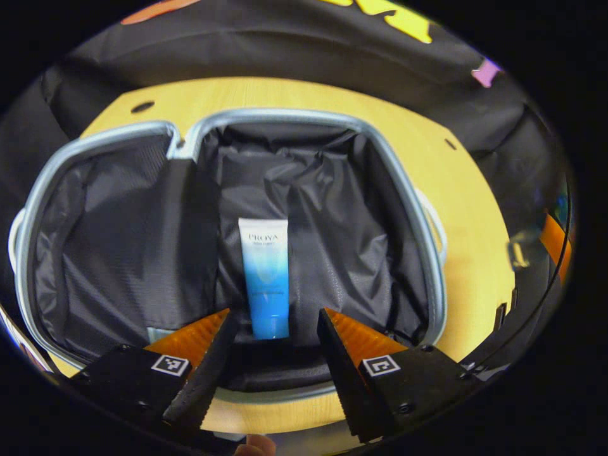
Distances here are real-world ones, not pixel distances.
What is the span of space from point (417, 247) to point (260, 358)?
0.645 feet

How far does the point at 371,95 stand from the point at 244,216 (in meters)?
0.546

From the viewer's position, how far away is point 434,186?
34.0 cm

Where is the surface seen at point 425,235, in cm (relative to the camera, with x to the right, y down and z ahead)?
(11.6, 0.7, 16.9)

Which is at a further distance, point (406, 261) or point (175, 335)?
point (406, 261)

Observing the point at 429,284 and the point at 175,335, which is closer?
the point at 175,335

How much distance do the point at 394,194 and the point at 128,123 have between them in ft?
1.562

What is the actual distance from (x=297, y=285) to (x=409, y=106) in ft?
2.202

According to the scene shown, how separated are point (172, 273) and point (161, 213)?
0.053 meters

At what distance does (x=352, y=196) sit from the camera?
0.248 m

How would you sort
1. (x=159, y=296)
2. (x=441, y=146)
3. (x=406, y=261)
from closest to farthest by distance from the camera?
(x=159, y=296), (x=406, y=261), (x=441, y=146)

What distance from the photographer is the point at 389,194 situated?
209mm

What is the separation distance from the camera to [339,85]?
410mm

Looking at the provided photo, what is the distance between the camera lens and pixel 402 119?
1.409ft

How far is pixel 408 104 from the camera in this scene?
46.1 centimetres

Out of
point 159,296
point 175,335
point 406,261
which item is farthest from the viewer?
point 406,261

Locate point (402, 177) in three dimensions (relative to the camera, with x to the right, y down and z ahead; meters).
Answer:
(0.107, -0.061, 0.195)

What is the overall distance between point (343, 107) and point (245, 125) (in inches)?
11.37

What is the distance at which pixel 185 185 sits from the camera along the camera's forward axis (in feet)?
0.463

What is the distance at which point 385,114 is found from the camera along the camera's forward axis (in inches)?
16.18

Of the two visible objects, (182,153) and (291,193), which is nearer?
(182,153)

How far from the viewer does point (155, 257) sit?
11.1 cm

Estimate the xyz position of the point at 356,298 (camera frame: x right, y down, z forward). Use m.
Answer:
(0.059, 0.086, 0.204)
